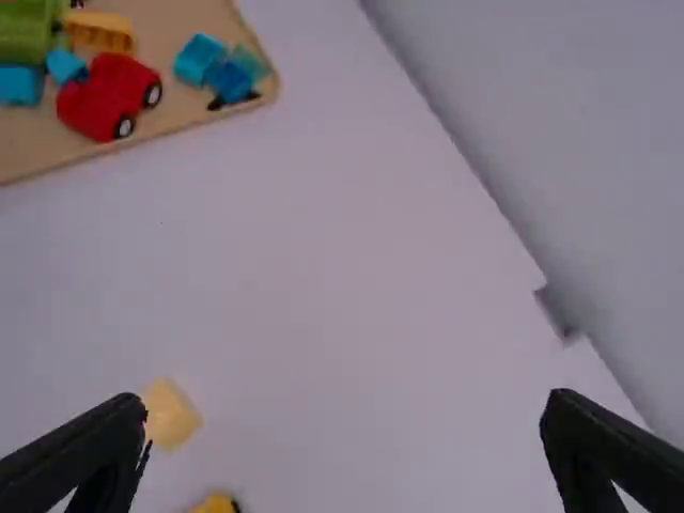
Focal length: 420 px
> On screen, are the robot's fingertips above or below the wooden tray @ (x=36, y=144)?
Below
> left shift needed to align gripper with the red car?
Yes
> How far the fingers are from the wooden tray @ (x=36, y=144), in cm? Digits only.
43
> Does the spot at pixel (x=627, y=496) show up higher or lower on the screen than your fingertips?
Lower
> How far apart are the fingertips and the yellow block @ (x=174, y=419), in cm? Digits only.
28
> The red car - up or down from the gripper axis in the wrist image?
up
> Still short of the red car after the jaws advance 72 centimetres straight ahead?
No
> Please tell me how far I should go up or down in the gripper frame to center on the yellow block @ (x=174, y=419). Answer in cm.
down: 18
